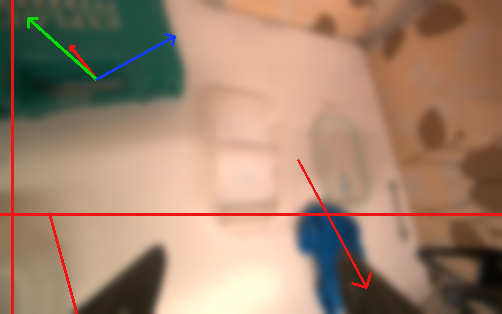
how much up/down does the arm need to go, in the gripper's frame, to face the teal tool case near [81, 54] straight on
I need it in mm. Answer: 96 mm up.
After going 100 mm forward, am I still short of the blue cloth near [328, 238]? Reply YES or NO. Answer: YES.
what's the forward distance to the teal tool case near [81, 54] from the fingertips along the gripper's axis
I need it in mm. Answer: 169 mm.
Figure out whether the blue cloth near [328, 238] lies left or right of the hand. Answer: Right.
